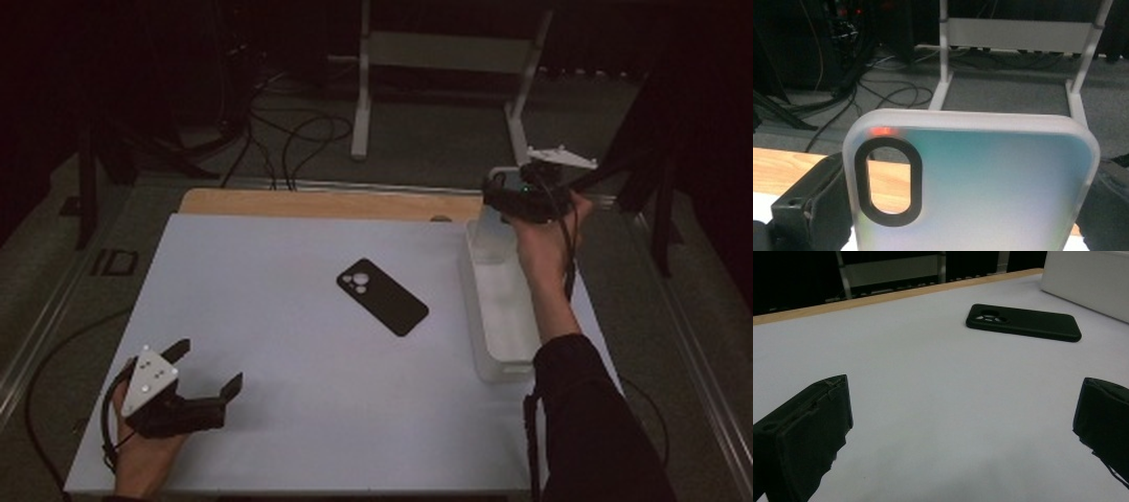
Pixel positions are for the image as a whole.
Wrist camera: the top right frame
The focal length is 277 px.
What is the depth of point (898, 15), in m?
1.49
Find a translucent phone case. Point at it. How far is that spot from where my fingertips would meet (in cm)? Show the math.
Where the fingertips would meet: pixel (956, 168), depth ≈ 11.2 cm
Translucent phone case: pixel (970, 215), depth ≈ 8.1 cm
Forward = object depth − fingertip depth = 8.1 − 11.2 = -3.1 cm
Right of the fingertips ≈ 0.2 cm
Down from the fingertips ≈ 1.2 cm
Straight-line distance = √(forward² + right² + down²) = √((-3.1)² + 0.2² + 1.2²) = 3.3 cm
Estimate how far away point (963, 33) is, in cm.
147.1
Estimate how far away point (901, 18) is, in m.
1.48
